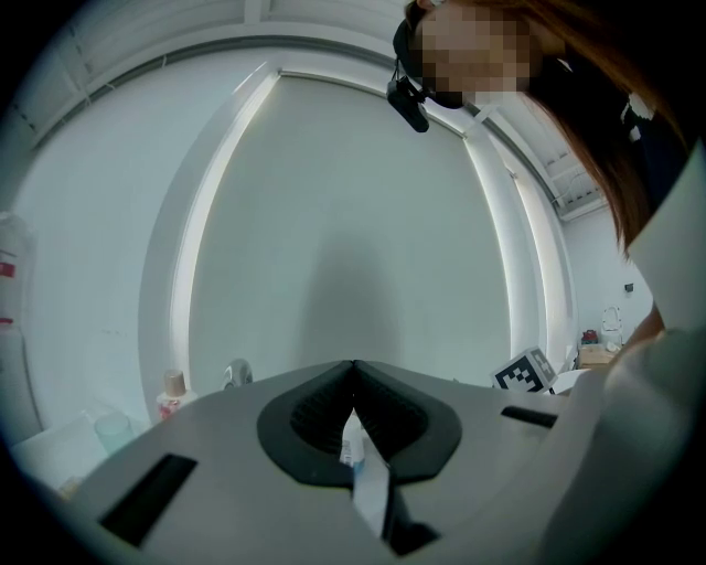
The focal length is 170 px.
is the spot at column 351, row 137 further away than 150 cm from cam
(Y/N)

N

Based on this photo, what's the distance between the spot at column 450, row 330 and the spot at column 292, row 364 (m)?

0.606

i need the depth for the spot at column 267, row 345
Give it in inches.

16.2

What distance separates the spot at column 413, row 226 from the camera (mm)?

645

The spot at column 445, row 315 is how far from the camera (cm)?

62.2

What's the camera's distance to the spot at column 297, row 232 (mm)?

496

